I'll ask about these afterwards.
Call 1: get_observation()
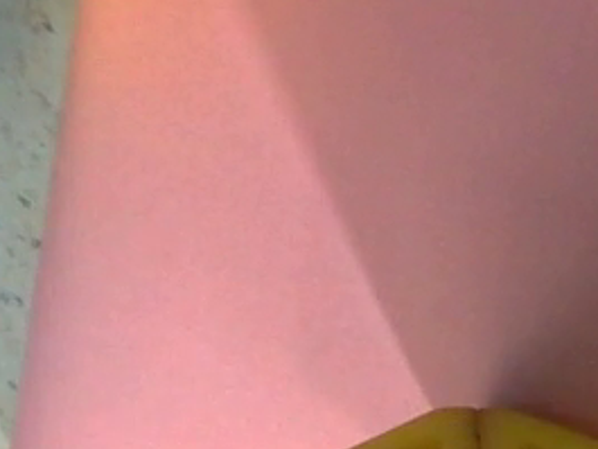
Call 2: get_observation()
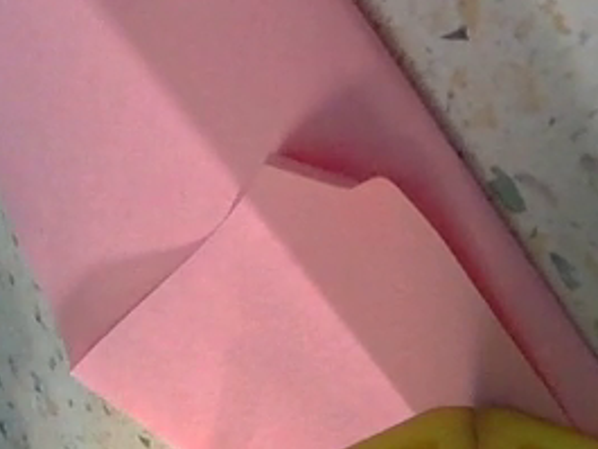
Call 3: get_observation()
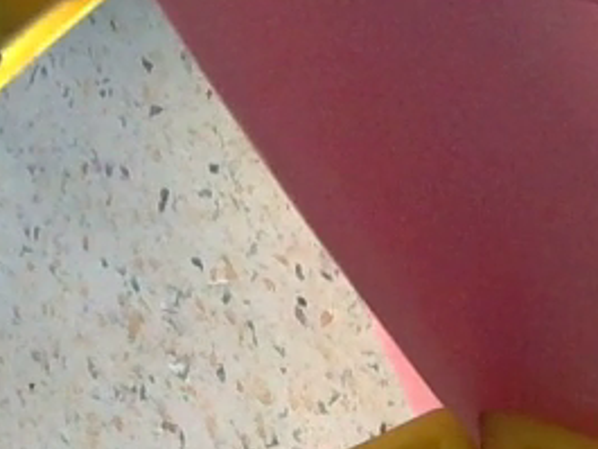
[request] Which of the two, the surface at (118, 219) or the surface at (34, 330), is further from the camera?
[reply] The surface at (34, 330)
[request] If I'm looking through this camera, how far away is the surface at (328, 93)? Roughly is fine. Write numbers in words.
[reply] Nine centimetres
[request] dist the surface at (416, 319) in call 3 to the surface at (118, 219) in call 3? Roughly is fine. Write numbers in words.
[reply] Eight centimetres
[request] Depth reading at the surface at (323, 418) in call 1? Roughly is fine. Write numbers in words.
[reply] Twelve centimetres
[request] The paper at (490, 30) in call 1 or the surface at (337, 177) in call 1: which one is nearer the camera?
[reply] The paper at (490, 30) in call 1
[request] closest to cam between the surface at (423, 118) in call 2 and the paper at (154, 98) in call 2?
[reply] The surface at (423, 118) in call 2
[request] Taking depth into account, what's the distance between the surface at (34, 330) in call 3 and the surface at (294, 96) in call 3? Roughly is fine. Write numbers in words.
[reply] Twelve centimetres
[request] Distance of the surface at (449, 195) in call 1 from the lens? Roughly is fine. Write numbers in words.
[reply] Nine centimetres
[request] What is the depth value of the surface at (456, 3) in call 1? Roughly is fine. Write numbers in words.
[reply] Nine centimetres
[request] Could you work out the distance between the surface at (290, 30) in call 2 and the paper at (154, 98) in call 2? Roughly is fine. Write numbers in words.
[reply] Three centimetres
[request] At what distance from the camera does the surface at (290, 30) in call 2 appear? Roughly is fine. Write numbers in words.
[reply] Ten centimetres
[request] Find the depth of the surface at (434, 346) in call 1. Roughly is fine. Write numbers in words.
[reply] Ten centimetres
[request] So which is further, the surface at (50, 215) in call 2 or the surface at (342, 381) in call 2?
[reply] The surface at (50, 215) in call 2
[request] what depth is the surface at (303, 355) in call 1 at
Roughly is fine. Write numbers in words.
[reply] Eleven centimetres
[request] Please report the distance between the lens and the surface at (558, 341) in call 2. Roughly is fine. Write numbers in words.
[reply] Eight centimetres
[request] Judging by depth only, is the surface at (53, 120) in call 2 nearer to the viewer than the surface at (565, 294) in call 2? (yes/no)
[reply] No
